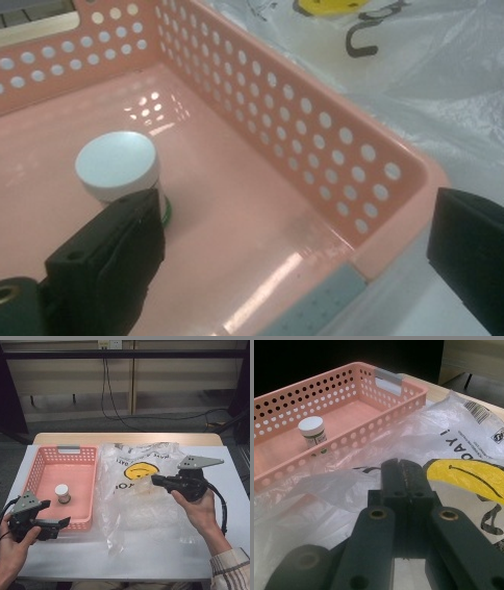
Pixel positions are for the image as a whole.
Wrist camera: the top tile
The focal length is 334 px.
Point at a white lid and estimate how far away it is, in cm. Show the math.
Pixel: (117, 163)
Endpoints: (78, 177), (155, 151)
Span in the image = sqrt((155 - 78)**2 + (177 - 151)**2) = 81 px
Physical span ~ 3.9 cm
Distance = focal length * physical span / span in the image = 334 * 3.9 / 81 = 16.1 cm
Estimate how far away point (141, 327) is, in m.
0.176
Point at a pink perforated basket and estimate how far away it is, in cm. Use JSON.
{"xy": [305, 129], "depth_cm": 19.7}
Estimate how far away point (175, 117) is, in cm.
27.6
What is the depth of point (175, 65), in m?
0.300
